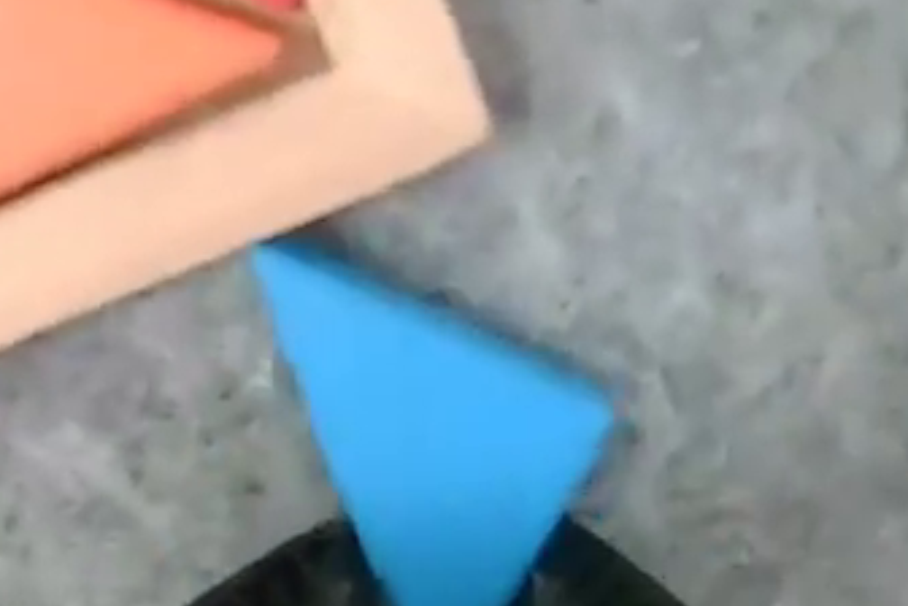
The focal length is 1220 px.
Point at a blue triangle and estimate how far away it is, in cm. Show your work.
Position in the image: (460, 442)
Edge pixels: (336, 482), (580, 379)
Apparent size = √((580 − 336)² + (482 − 379)²) = 265 px
Actual size ≈ 2.3 cm
Distance = focal length × actual size ÷ apparent size = 1220 × 2.3 ÷ 265 = 10.6 cm
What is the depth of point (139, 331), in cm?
10.8
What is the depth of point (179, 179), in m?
0.095
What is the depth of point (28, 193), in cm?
9.6
